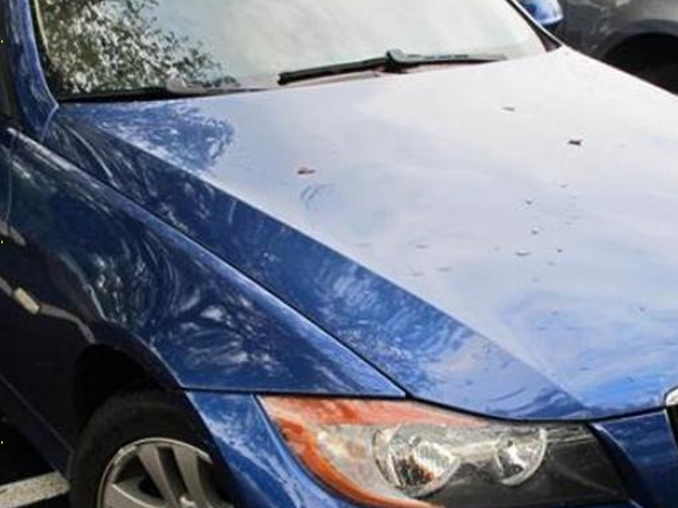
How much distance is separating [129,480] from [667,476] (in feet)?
3.90

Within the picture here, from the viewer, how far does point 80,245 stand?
9.04 ft

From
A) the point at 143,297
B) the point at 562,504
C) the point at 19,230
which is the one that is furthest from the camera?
the point at 19,230

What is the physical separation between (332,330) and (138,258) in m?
0.56

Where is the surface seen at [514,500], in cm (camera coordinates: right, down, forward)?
(31, 43, 205)

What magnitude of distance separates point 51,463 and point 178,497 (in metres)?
0.72

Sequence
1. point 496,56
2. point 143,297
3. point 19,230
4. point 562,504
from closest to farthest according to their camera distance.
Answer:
point 562,504, point 143,297, point 19,230, point 496,56

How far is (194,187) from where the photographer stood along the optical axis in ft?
8.74

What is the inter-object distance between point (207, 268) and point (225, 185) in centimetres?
30

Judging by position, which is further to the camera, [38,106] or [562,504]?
[38,106]

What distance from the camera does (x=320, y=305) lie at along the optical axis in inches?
89.7

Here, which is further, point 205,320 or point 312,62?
point 312,62

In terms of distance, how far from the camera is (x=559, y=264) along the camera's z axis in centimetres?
242

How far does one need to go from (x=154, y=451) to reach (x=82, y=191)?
27.0 inches

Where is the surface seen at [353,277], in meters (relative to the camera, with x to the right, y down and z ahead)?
(0.03, 0.05, 2.34)

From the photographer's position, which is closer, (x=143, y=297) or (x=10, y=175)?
(x=143, y=297)

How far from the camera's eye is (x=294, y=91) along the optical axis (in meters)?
3.23

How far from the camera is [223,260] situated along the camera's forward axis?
8.02 ft

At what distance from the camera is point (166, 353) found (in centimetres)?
239

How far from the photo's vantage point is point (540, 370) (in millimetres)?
2130

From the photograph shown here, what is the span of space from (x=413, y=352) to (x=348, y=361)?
4.8 inches

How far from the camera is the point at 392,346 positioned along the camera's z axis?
2.18 metres

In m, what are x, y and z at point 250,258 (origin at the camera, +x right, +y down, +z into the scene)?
(-0.18, 0.01, 2.42)
